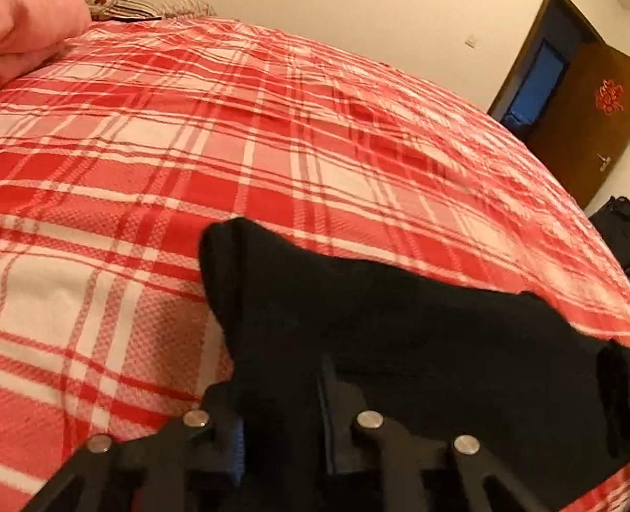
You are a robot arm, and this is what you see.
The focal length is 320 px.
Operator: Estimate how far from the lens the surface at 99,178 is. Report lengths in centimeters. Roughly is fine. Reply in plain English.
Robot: The surface at 99,178 has a depth from the camera of 16 cm.
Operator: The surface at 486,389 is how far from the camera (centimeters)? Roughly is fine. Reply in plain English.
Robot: In camera coordinates, the surface at 486,389 has a depth of 15 cm.
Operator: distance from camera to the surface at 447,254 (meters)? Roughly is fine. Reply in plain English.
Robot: The z-distance from the camera to the surface at 447,254 is 0.23 m.
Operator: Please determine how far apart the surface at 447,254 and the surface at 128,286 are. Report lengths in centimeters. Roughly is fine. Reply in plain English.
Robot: The surface at 447,254 and the surface at 128,286 sit about 22 cm from each other.
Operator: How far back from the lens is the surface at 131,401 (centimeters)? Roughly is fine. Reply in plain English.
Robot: The surface at 131,401 has a depth from the camera of 10 cm.
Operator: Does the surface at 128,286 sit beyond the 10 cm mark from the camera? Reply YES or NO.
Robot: YES
